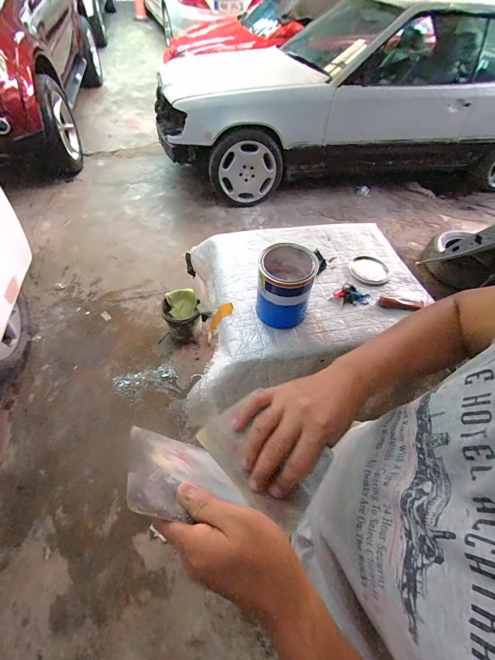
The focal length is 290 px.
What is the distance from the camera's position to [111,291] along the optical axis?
6.619ft

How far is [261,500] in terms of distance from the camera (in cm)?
30.8

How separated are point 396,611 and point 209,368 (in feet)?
2.29

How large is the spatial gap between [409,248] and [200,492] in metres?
2.73

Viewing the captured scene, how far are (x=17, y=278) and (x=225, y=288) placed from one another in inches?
47.46

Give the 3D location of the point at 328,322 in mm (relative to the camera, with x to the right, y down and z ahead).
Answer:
(257, -23, 934)

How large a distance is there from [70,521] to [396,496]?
4.831 ft

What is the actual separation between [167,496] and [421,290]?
1.14 m

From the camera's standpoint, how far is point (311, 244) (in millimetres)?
1185

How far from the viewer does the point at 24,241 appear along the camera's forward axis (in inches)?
61.44

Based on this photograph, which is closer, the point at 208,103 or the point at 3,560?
the point at 3,560

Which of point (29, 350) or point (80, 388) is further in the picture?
point (29, 350)

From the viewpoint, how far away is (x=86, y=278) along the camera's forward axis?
206.3 centimetres

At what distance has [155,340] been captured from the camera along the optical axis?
1.81 meters

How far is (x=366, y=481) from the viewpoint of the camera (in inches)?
13.53

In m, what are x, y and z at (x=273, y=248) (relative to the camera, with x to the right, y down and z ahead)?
(0.076, -0.239, 0.857)

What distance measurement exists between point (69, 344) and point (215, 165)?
1.89m

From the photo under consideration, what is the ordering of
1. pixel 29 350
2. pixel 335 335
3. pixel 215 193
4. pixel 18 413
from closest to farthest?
pixel 335 335 → pixel 18 413 → pixel 29 350 → pixel 215 193

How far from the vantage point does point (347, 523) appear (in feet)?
1.11

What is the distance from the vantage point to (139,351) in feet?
5.79

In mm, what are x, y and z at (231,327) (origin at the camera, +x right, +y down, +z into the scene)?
(-49, -9, 928)

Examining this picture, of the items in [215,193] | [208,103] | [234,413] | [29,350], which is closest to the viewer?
[234,413]

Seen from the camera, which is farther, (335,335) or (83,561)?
(83,561)
